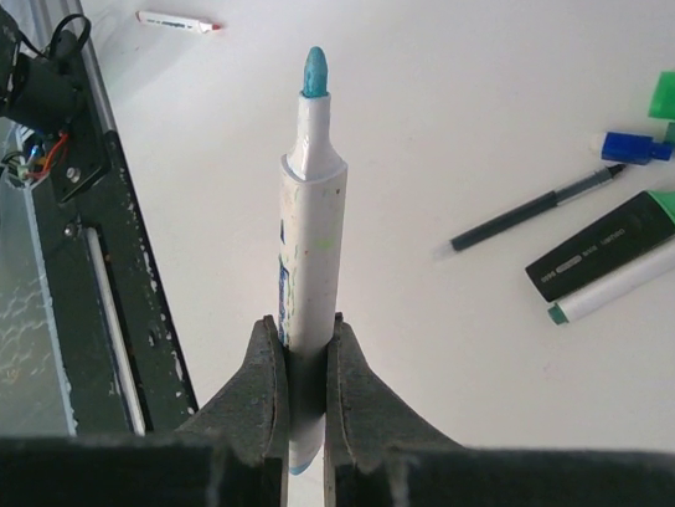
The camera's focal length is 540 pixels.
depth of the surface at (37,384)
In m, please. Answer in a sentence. It's about 0.470 m away.
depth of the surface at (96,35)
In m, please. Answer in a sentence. It's about 0.560 m away.
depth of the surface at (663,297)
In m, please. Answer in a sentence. It's about 0.282 m away.
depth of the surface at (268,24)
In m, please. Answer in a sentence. It's about 0.453 m away.
